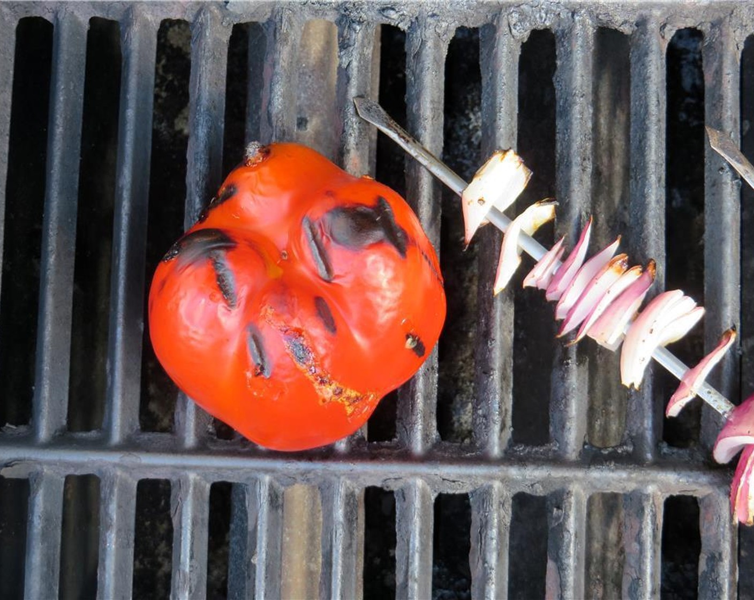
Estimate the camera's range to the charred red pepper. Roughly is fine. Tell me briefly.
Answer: Around 0.31m.
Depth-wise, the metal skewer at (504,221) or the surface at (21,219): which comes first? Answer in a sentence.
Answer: The metal skewer at (504,221) is closer.
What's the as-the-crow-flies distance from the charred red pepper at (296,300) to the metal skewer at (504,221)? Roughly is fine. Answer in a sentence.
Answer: My estimate is 0.07m.
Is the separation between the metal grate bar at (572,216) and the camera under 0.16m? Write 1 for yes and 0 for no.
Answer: 0
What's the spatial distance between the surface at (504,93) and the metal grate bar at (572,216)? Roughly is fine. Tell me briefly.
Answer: About 0.04m, straight-line.
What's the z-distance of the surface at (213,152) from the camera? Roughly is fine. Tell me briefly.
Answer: Roughly 0.37m from the viewpoint.
